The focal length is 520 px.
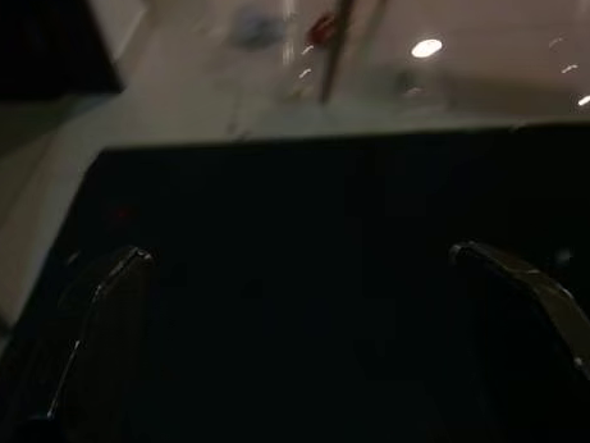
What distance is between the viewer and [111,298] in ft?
0.283

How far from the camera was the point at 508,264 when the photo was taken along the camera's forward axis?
95 millimetres

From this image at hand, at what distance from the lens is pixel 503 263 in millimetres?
95

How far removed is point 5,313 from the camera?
953 millimetres

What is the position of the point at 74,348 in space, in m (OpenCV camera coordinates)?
(-0.031, 0.018, 0.074)

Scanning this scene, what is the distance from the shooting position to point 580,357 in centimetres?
7.4

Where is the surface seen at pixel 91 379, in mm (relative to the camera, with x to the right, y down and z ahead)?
(-30, 23, 77)

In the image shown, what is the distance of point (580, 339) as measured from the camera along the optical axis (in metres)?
0.077

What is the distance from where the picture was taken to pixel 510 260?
0.320 feet

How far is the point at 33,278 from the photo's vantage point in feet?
3.340

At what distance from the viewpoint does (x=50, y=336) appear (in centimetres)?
7.5
